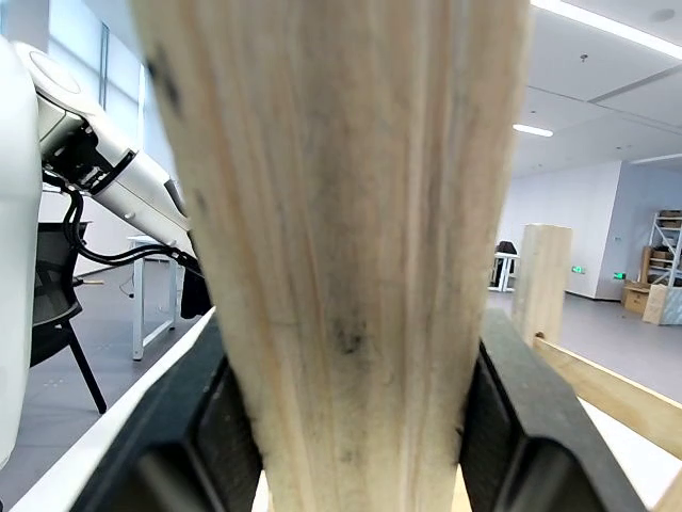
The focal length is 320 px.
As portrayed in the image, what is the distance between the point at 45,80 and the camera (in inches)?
10.01

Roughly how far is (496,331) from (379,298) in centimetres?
3.1

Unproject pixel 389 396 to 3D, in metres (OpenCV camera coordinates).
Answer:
(0.007, 0.025, 0.065)

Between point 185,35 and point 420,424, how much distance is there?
3.08 inches

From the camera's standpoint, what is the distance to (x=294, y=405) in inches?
2.57

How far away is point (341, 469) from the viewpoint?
0.07m

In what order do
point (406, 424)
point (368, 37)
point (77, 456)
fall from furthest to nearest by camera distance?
point (77, 456), point (406, 424), point (368, 37)

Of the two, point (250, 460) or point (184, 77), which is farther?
point (250, 460)

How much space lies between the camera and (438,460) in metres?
0.07

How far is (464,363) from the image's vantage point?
2.47 inches

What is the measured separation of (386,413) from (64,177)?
37.0cm

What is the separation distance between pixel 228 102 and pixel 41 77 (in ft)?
1.09

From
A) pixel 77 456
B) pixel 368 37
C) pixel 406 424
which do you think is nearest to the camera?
pixel 368 37

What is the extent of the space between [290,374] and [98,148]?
344mm

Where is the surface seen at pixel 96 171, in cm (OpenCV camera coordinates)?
(-23.8, -9.3, 29.9)

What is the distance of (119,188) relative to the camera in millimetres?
314

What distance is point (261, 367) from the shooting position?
0.06 m

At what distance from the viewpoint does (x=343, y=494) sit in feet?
0.25

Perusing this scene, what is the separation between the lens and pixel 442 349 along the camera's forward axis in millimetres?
61

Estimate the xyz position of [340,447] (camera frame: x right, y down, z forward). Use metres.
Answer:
(-0.003, 0.038, 0.070)

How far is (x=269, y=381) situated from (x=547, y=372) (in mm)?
54

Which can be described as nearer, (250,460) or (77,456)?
(250,460)

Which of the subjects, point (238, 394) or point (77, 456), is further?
point (77, 456)
